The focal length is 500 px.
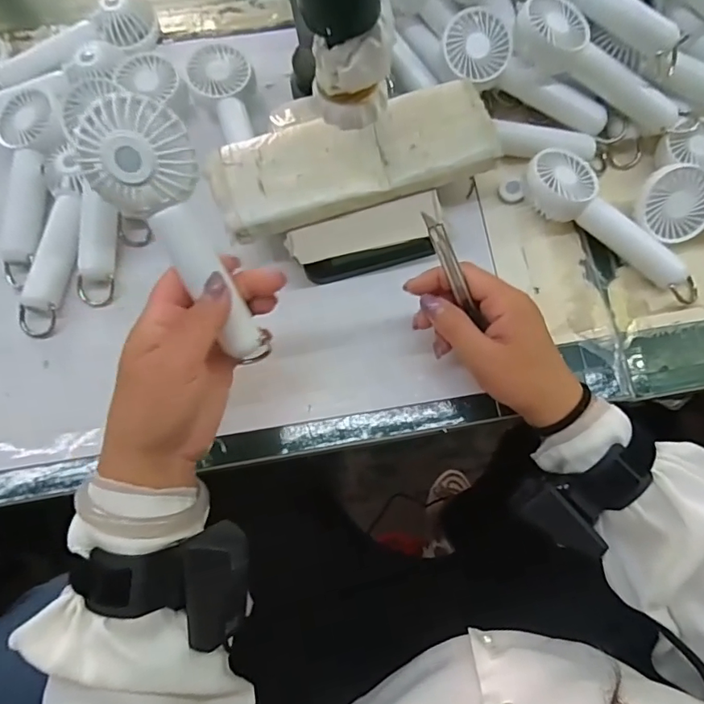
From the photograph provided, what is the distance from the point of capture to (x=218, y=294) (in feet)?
0.962

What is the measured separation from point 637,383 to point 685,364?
4.0cm

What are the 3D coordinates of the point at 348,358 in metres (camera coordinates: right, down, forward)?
(-0.002, 0.006, 0.395)

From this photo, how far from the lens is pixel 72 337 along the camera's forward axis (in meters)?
0.420

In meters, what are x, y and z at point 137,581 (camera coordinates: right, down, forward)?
(-0.117, 0.127, 0.281)

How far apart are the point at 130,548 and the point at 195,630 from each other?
0.061 m

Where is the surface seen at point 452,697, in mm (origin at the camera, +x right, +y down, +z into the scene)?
(53, 184, 253)

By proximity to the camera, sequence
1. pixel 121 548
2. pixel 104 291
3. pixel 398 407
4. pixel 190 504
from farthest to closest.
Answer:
pixel 104 291, pixel 398 407, pixel 190 504, pixel 121 548

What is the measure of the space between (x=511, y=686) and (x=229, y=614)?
0.164 meters

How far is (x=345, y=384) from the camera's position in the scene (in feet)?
1.284

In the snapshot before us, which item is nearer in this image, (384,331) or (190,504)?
(190,504)

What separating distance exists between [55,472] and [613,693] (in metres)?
0.387

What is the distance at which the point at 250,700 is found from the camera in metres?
0.340

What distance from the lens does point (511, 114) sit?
447 mm

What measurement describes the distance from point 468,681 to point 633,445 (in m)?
0.179

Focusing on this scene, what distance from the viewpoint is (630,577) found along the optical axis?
31.7cm

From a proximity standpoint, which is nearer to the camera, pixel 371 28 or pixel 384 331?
pixel 371 28

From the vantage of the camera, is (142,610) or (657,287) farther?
(657,287)

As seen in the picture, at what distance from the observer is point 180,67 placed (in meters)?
0.458

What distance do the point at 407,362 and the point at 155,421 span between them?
0.604ft

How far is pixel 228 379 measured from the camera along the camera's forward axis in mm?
347

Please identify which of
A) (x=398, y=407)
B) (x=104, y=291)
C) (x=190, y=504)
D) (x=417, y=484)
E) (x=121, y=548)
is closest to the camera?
(x=121, y=548)

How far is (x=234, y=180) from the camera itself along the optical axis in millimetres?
389
